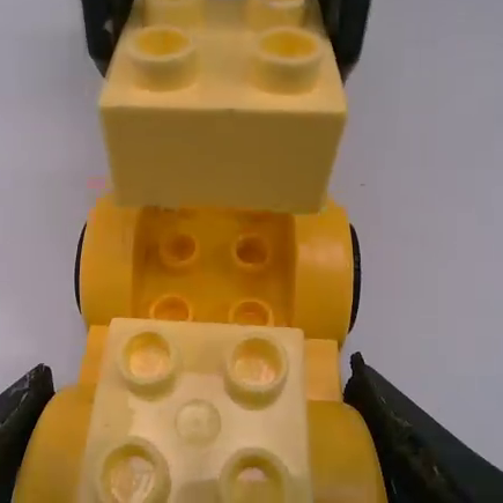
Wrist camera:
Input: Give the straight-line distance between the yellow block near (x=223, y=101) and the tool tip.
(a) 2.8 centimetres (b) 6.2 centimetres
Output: (b)
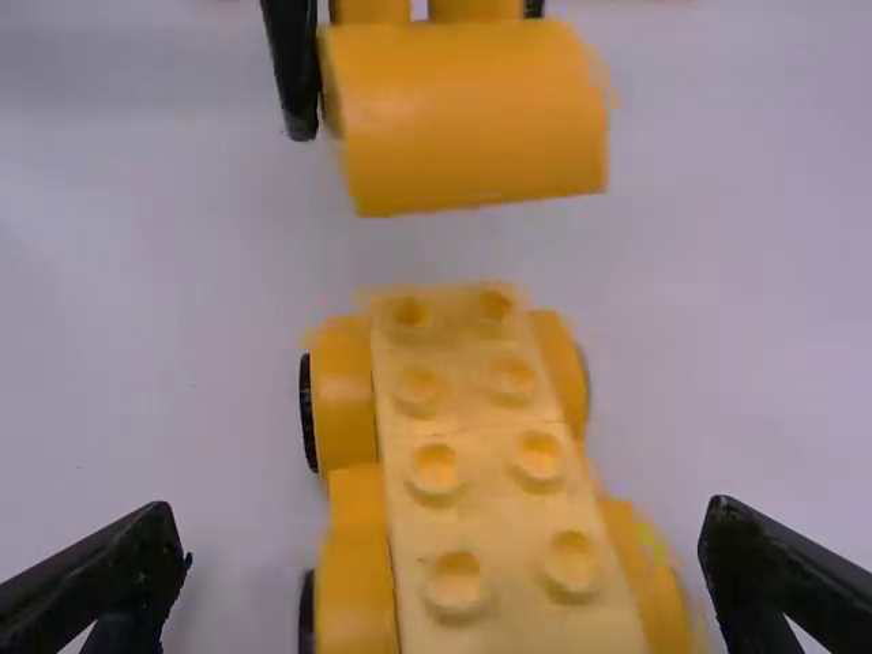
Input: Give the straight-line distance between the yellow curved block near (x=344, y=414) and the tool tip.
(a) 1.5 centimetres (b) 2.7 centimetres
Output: (b)
